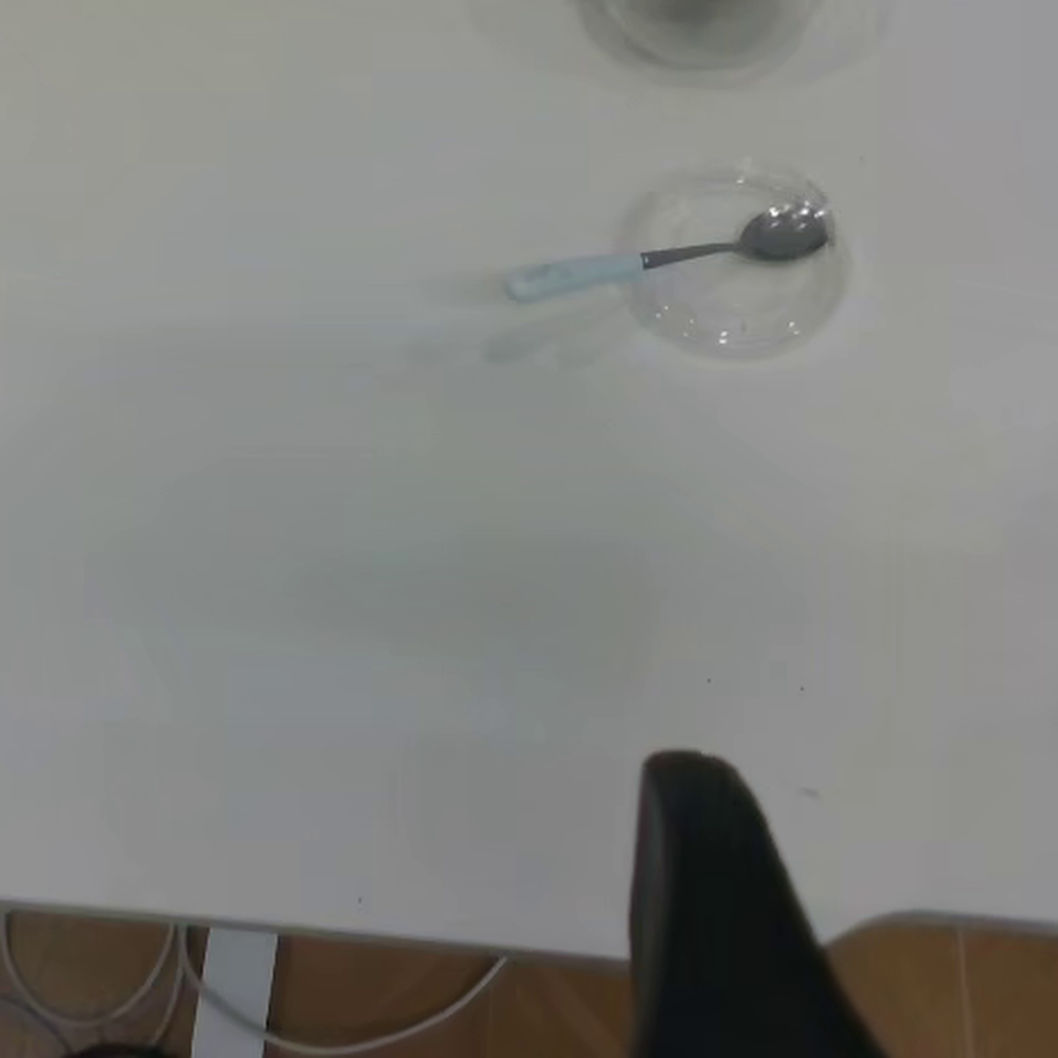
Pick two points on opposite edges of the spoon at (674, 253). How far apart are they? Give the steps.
Physical size: about 13.2 cm
Endpoints: (505, 284), (829, 225)
Size in the image = sqrt((829 - 505)^2 + (284 - 225)^2) = 329 px
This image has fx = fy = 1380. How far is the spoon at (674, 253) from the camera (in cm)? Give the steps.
Depth = focal length * physical size / size in the image = 1380 * 13.2 / 329 = 55.4 cm
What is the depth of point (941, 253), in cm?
55.6
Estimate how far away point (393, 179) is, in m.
0.583
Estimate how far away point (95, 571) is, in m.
0.507
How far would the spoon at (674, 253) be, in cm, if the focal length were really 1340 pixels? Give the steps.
Depth = focal length * physical size / size in the image = 1340 * 13.2 / 329 = 53.8 cm
